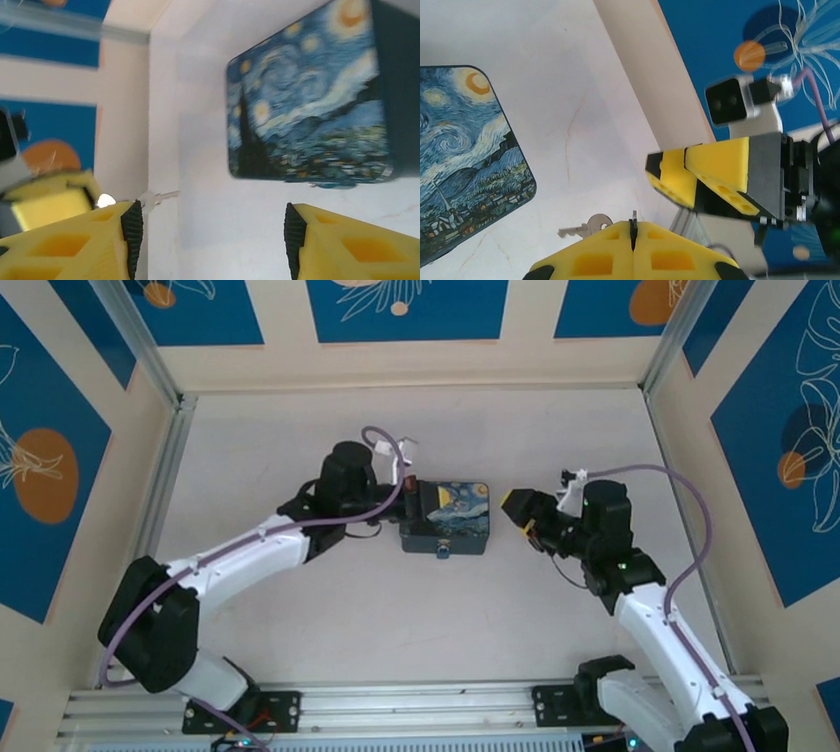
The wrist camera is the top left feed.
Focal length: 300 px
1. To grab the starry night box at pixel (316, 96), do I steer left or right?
Right, as far as I can tell.
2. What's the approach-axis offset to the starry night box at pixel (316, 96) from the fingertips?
12.9 centimeters more.
